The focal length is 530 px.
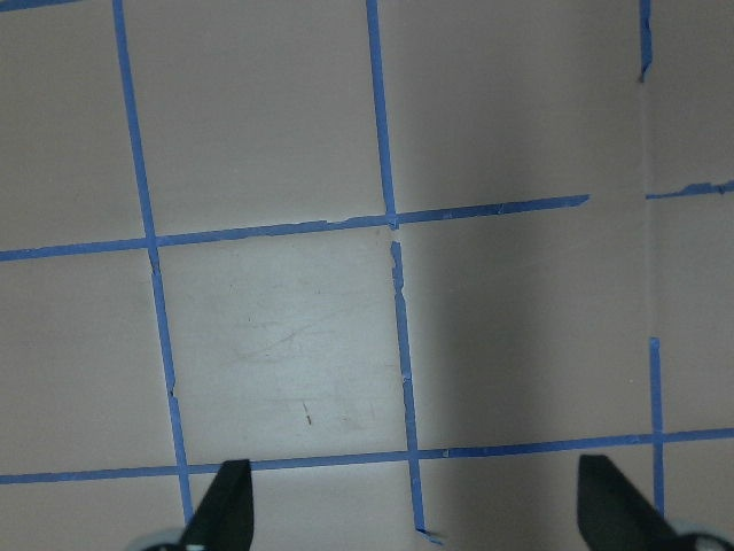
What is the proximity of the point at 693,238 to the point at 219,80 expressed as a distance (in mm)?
472

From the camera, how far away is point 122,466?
0.560 meters

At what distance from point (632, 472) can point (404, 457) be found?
8.99 inches

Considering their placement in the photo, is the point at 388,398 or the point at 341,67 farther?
the point at 388,398

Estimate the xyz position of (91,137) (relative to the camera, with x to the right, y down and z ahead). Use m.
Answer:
(-0.275, -0.135, 0.518)

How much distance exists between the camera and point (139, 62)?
507 mm

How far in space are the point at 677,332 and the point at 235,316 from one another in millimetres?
432

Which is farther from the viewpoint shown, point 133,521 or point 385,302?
point 133,521

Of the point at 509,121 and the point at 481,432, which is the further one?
the point at 481,432

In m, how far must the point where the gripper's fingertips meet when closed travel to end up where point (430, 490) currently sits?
0.420

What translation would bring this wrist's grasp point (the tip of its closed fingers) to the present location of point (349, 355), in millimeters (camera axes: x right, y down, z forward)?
(-35, 22, 371)

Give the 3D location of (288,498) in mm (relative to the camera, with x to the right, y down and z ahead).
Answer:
(-87, 234, 554)

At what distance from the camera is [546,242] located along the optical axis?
0.507m

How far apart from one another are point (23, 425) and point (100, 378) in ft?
0.339

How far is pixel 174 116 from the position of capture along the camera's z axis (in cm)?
51.2

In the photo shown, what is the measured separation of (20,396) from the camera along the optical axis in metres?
0.556

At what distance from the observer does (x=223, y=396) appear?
54.4 centimetres

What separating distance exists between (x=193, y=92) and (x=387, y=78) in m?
0.186

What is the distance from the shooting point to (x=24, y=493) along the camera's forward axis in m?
0.570

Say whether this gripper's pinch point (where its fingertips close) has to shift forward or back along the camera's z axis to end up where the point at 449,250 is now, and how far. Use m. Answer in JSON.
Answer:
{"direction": "forward", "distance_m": 0.352}

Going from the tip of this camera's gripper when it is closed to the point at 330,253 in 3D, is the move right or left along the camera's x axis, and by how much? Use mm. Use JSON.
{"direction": "left", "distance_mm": 52}

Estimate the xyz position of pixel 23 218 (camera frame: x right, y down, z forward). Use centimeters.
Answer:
(-35.1, -5.6, 53.2)

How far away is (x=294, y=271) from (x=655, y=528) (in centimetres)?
43.9

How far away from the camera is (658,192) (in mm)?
495

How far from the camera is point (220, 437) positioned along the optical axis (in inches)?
21.64
